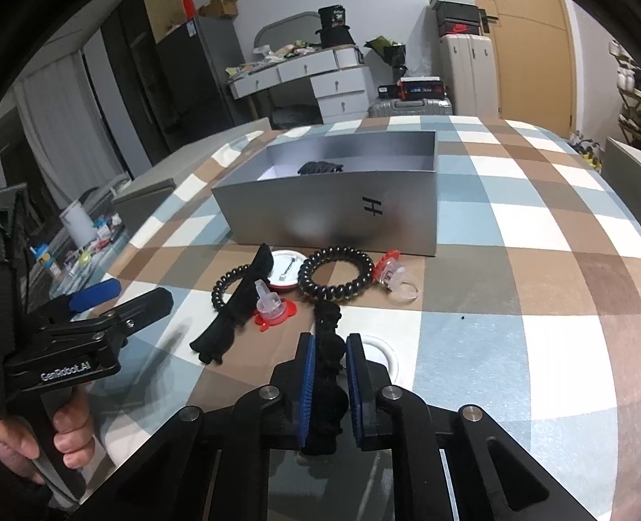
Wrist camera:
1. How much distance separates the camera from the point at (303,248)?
That's 0.22 m.
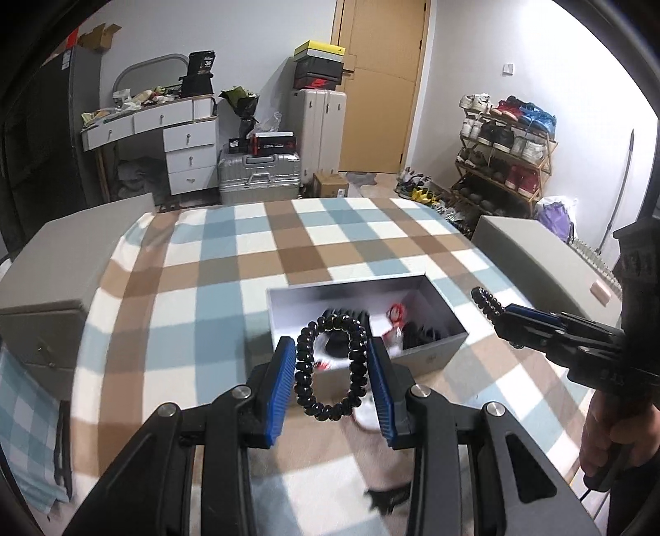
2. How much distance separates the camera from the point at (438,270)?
That's 0.41 m.
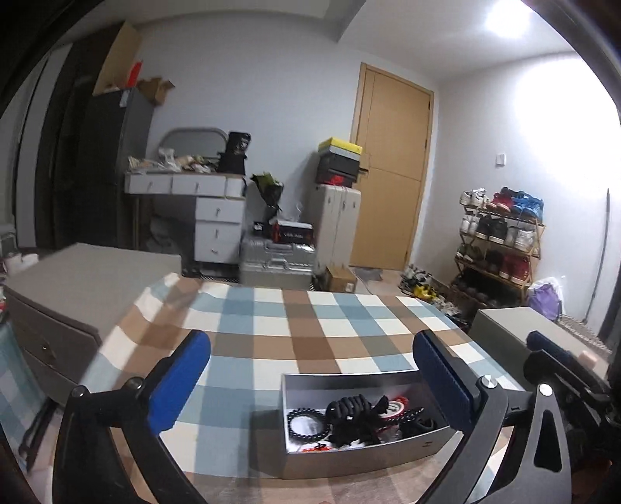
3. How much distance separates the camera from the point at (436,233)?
That's 2.20 m.
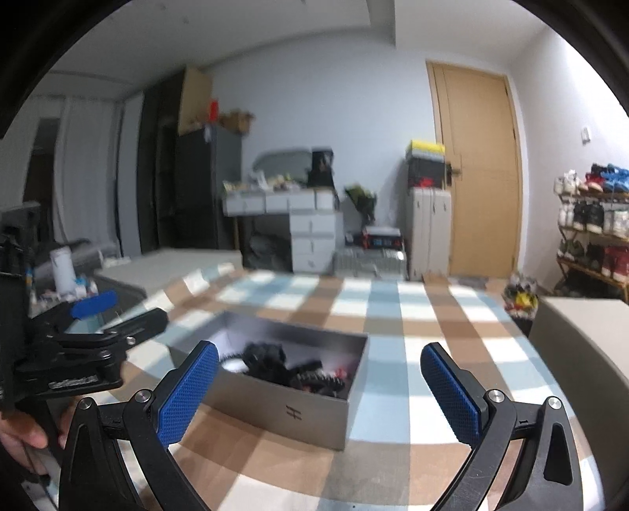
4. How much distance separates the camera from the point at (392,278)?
That's 1.46 m.
